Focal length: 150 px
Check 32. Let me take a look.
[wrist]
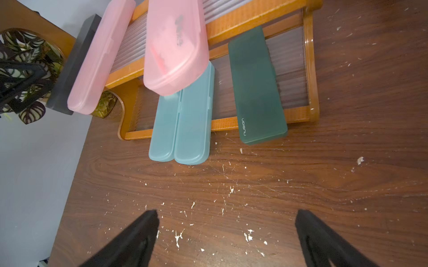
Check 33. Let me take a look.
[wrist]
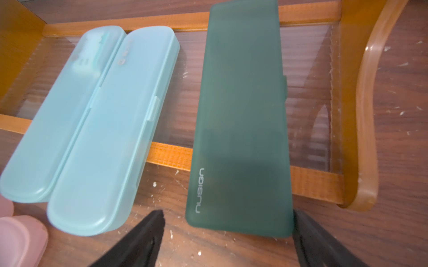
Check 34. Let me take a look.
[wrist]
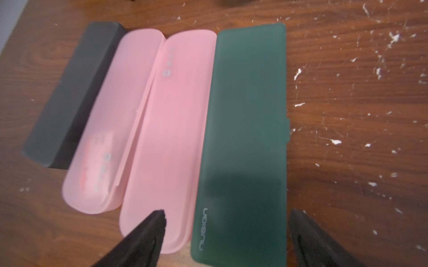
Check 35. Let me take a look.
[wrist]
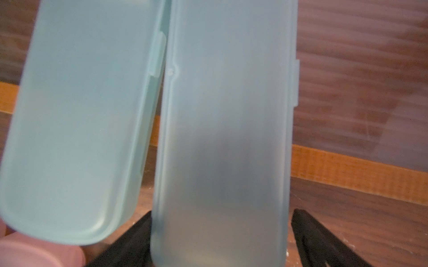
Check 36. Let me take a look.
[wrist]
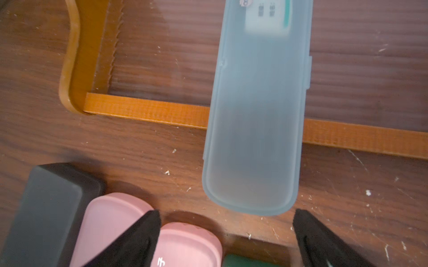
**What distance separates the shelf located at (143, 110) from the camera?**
154 millimetres

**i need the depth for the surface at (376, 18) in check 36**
152 millimetres

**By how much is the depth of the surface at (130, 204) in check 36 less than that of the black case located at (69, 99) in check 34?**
49 millimetres

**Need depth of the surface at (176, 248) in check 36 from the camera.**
142 millimetres

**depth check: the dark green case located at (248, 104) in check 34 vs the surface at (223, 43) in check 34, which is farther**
the surface at (223, 43) in check 34

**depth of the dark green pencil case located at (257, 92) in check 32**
237 millimetres

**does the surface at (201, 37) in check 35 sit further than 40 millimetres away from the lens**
yes

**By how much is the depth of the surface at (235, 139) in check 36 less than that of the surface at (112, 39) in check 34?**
98 millimetres

